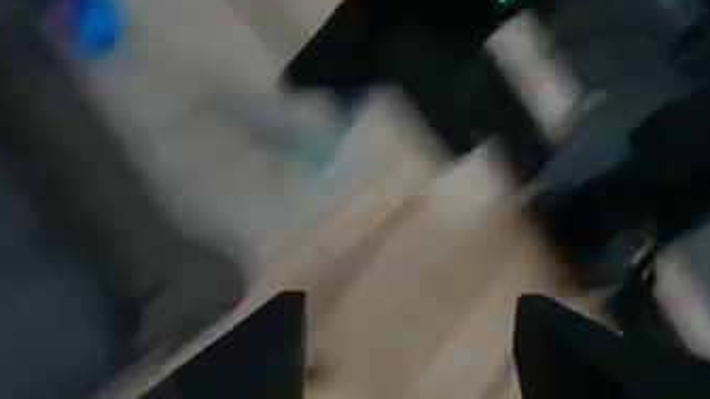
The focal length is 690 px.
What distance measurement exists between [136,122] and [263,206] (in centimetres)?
8.7

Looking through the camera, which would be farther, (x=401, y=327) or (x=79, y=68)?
(x=401, y=327)

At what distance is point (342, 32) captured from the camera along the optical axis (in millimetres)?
353

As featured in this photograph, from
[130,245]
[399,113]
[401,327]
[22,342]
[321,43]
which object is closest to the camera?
[22,342]

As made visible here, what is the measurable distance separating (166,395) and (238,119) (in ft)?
1.203

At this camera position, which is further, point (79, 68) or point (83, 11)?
point (83, 11)

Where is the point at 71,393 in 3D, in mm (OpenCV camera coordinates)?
(-125, 85, 300)

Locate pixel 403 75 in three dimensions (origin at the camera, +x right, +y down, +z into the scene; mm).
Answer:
(19, -50, 275)

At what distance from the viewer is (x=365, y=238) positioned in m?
0.455

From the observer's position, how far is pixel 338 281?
42.6cm

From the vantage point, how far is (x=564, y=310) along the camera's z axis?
3.86 inches

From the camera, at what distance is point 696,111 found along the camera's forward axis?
516mm

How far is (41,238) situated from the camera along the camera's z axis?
0.318 m

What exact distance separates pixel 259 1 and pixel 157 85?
0.120 meters

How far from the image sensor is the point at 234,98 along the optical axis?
43.0 cm

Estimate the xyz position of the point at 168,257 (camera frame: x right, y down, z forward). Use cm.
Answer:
(-8.6, 2.7, 31.5)

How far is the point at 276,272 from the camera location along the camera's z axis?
0.398 meters

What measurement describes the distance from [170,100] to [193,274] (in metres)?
0.136

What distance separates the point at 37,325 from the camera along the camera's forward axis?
301mm

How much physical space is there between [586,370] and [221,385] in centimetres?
4.1

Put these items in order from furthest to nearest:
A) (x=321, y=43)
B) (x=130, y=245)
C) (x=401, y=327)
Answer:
(x=401, y=327) → (x=321, y=43) → (x=130, y=245)

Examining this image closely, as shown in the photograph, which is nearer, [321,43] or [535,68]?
[321,43]

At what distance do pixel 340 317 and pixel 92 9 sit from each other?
22.0 centimetres
